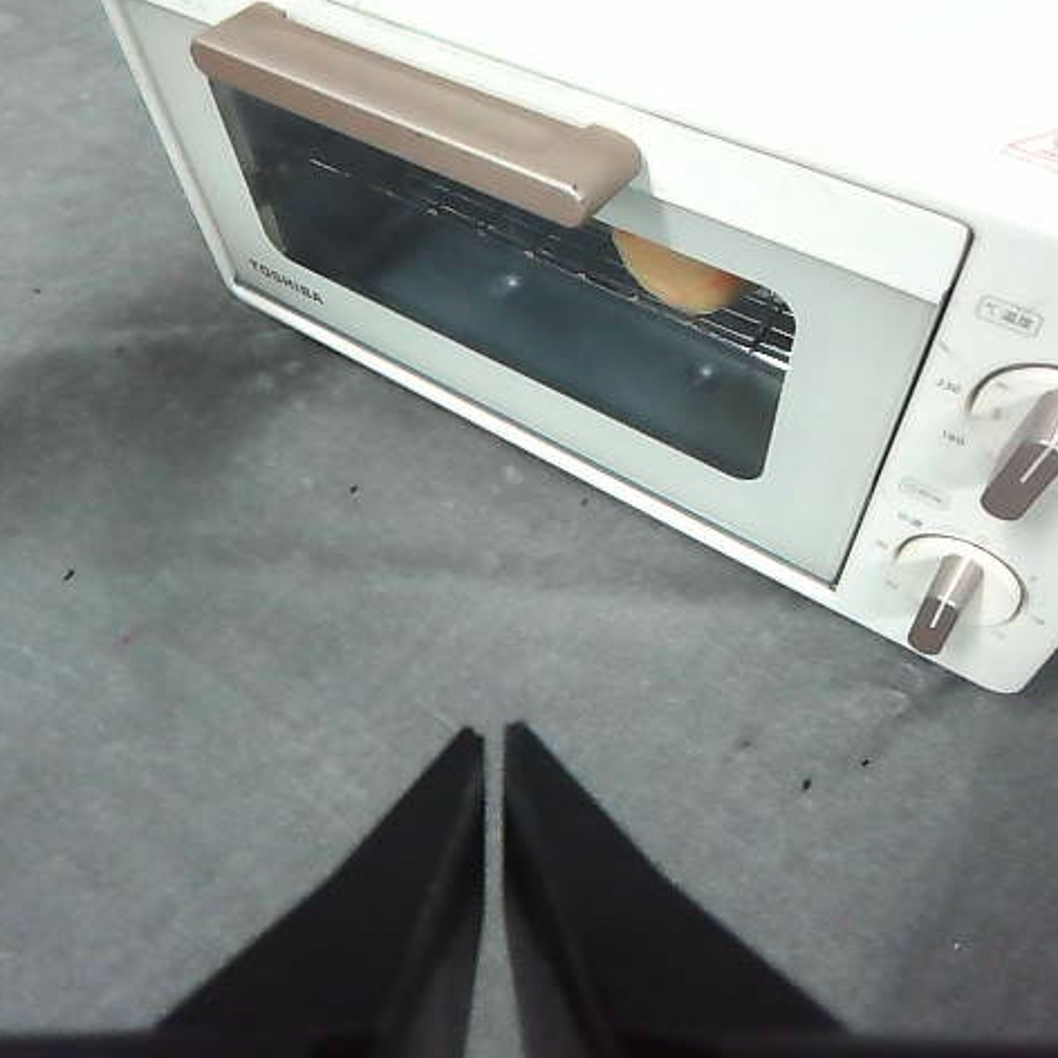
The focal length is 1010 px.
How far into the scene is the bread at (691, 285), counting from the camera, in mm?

Looks like 318 millimetres.

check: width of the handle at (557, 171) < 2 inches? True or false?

true

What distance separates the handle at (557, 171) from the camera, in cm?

24 centimetres, roughly.

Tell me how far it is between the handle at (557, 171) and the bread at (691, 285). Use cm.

Close to 9 centimetres.

